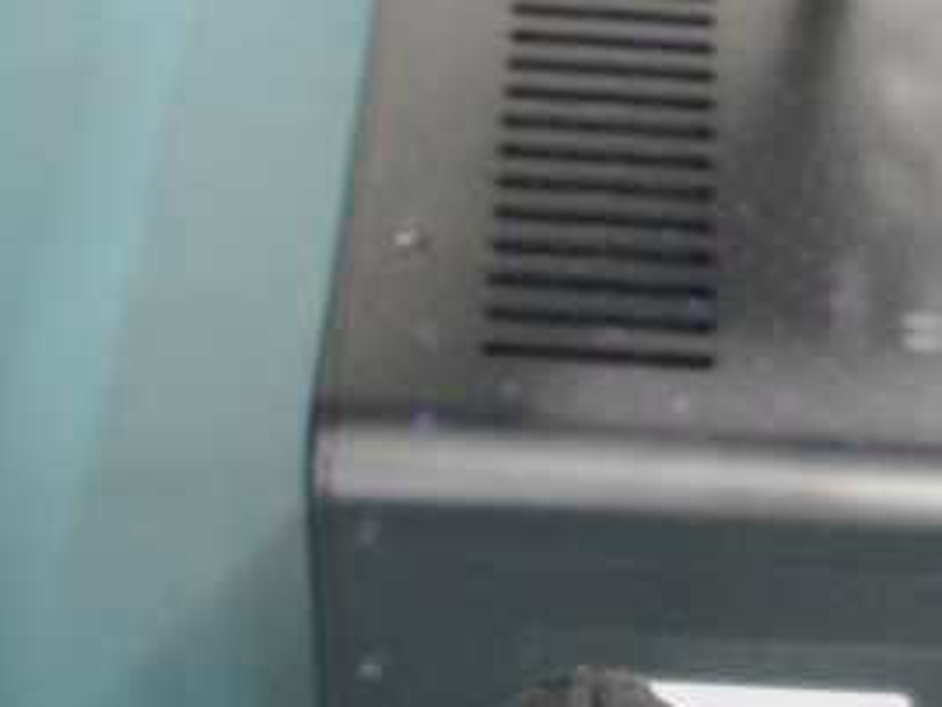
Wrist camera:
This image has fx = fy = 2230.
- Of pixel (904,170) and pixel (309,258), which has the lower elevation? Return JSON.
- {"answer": "pixel (309,258)"}
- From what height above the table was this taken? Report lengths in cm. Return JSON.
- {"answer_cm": 38.8}
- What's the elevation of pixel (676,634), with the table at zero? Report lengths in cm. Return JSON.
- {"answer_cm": 16.5}
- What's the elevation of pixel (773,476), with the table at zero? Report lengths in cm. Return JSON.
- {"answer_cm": 19.3}
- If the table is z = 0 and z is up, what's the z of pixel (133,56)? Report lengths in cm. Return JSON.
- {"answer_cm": 0.0}
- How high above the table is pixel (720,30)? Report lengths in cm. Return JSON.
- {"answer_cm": 19.8}
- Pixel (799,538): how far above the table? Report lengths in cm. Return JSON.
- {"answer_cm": 18.5}
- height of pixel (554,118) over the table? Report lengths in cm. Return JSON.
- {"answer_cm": 19.8}
